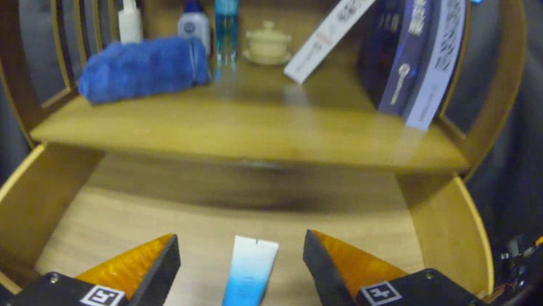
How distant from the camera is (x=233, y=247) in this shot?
9.02 inches

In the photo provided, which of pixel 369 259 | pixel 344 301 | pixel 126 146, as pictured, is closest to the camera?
pixel 344 301

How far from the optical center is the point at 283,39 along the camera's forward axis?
0.35 meters

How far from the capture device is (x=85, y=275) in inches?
2.74

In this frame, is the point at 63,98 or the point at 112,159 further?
the point at 112,159

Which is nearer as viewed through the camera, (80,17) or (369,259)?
(369,259)

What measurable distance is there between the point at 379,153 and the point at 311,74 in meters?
0.23

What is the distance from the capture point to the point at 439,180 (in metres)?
0.24

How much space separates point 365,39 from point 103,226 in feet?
1.84

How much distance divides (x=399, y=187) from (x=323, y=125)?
0.18 m

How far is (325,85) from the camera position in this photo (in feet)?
1.15

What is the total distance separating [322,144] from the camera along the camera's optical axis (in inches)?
8.95

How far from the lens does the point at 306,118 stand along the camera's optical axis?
0.862 feet

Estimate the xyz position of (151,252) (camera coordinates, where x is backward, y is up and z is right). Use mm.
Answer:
(-108, -63, -63)

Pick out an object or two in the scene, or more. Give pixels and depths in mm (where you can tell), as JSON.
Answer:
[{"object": "white pump bottle", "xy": [129, 17], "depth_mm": 299}, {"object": "rolled blue towel", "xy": [143, 69], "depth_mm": 238}, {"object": "pulled-out drawer", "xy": [26, 204]}, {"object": "tall blue bottle", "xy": [227, 27], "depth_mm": 346}, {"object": "blue-and-white tube", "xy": [247, 282], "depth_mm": 190}, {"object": "saucer", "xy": [271, 62], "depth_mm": 377}]

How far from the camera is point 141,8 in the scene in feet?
1.16

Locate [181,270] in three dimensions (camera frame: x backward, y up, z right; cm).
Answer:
(-19.9, -13.6, -8.6)

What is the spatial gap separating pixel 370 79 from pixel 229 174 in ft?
0.91
